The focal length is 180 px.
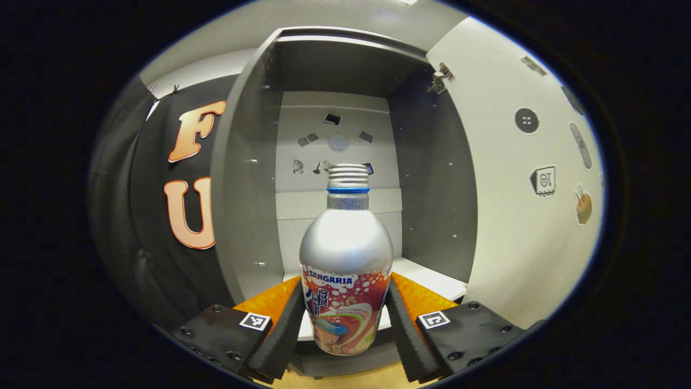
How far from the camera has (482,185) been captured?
0.221m

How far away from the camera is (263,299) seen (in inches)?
3.48

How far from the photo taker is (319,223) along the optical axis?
103 mm

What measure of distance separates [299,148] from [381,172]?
245 millimetres

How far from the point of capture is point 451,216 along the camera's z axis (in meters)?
0.305

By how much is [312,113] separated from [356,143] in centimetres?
17.8

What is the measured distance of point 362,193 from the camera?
0.343 feet

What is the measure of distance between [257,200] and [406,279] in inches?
9.53

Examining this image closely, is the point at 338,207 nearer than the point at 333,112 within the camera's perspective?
Yes

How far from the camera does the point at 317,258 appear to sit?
0.091 meters

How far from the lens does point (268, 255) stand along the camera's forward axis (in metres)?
0.279

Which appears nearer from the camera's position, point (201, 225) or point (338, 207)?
point (338, 207)

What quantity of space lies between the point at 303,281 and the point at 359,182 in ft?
0.273

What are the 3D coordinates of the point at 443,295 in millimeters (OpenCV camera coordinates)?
(182, 206, 230)

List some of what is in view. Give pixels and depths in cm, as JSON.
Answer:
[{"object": "bottle", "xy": [346, 260], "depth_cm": 8.7}, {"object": "grey cabinet", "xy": [259, 178], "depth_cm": 26.6}]

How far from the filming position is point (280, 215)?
418 mm

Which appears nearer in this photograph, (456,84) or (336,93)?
(456,84)

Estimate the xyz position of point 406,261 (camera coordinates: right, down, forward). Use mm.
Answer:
(182, 217, 458)
